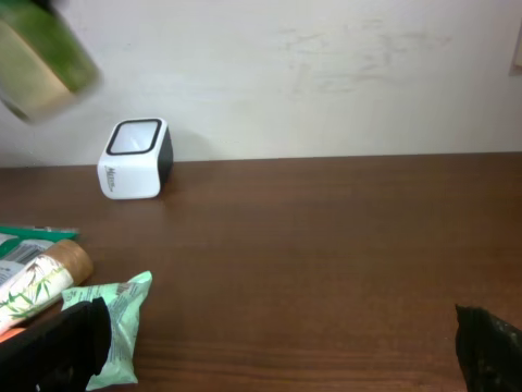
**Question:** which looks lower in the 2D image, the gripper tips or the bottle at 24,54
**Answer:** The gripper tips are lower in the 2D image.

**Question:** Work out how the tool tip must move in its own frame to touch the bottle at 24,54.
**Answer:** The gripper should go 156 millimeters to the left, 60 millimeters up and 159 millimeters forward.

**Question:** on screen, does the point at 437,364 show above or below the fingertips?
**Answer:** The point at 437,364 appears below the fingertips in the picture.

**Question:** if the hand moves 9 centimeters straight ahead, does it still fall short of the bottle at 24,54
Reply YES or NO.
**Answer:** YES

